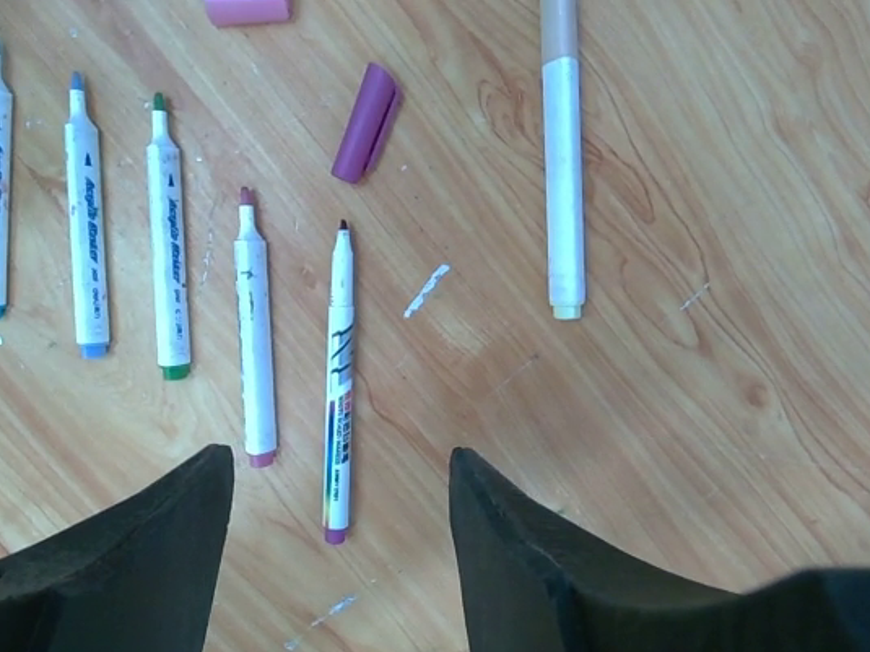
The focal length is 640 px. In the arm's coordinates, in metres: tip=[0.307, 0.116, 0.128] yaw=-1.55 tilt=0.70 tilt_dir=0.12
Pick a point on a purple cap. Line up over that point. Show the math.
Purple cap: at (379, 96)
Spot straight below the gripper: (373, 383)
Error right in the image ≈ 0.002 m
Error up in the image ≈ 0.109 m
Image right, in the arm's axes = (cos(yaw), sin(yaw)) = (cos(-1.55), sin(-1.55)) = (0.021, -1.000)
Image up, in the arm's axes = (-sin(yaw), cos(yaw)) = (1.000, 0.021)
Move = error right · image right + error up · image up = 0.002 · (0.021, -1.000) + 0.109 · (1.000, 0.021) = (0.109, 0.000) m
Target = tip + move = (0.307, 0.116) + (0.109, 0.000) = (0.416, 0.116) m
Length of the move = √(0.109² + 0.000²) = 0.109 m
Lined up before moving (within 0.02 m)? 0.109 ≥ 0.02, so no
